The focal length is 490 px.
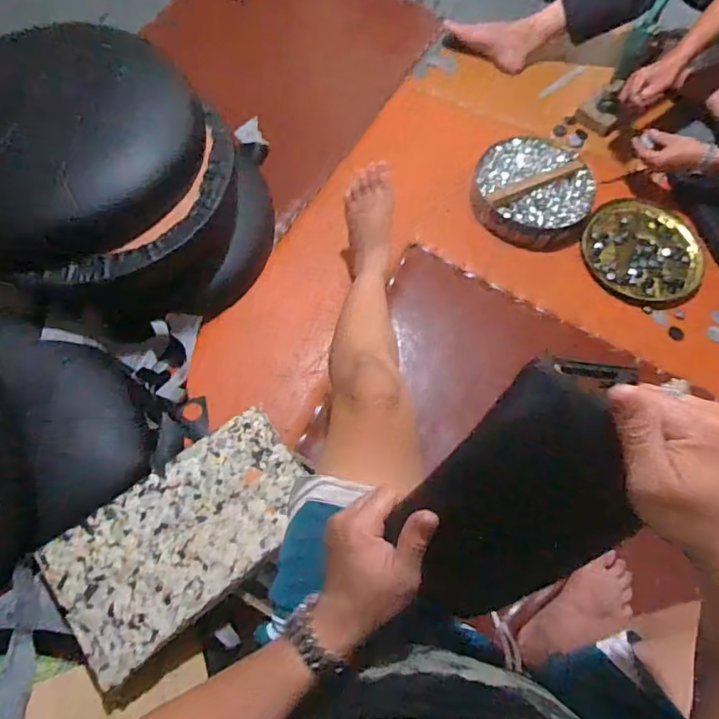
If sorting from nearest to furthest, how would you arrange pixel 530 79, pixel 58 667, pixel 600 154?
1. pixel 58 667
2. pixel 600 154
3. pixel 530 79

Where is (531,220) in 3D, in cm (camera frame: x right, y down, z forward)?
(36.2, -29.3, 103.5)

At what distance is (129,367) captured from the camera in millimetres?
868

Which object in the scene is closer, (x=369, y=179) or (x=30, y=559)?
(x=30, y=559)

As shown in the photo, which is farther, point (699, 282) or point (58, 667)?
point (699, 282)

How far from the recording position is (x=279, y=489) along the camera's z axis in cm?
72.0

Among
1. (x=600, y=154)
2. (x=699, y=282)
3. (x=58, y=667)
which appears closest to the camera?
(x=58, y=667)

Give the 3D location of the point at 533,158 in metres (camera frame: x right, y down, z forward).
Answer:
(0.383, -0.442, 1.079)

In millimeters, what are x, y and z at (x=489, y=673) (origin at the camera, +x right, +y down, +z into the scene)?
(114, 275, 429)

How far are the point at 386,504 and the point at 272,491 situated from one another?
349 mm

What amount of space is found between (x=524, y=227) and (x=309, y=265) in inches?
18.17

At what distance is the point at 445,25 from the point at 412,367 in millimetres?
902

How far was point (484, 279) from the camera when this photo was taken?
3.431 feet

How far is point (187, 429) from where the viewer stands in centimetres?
86.7

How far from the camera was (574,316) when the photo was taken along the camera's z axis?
3.327 feet

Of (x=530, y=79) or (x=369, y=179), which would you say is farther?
(x=530, y=79)

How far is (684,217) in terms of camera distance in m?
1.077

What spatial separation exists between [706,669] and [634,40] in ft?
3.849

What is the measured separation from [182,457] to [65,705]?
34.5 centimetres

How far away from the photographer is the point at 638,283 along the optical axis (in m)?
1.019

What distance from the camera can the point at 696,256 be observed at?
103.7cm

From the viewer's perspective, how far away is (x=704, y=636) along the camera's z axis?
0.332m

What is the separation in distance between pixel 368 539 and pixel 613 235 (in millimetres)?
966
